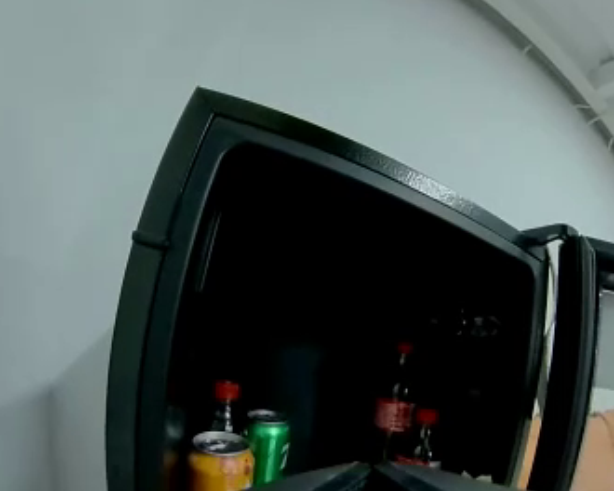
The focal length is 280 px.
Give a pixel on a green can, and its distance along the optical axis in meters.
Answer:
(268, 445), 0.319 meters

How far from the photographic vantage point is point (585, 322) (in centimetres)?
17.4

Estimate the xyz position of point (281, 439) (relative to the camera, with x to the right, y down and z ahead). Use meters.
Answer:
(-0.044, 0.260, 0.326)

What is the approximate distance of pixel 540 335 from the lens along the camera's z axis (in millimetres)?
221

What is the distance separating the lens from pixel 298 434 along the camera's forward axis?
369 mm

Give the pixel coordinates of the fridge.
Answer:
[326, 343]

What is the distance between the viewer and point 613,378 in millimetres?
169

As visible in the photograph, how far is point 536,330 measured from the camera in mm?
223

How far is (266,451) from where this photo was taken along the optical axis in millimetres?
316

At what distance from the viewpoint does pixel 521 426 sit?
0.191 m

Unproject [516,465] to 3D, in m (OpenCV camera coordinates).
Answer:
(0.214, 0.222, 0.180)

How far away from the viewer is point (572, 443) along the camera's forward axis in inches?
5.35

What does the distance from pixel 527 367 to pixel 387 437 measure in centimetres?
21.8
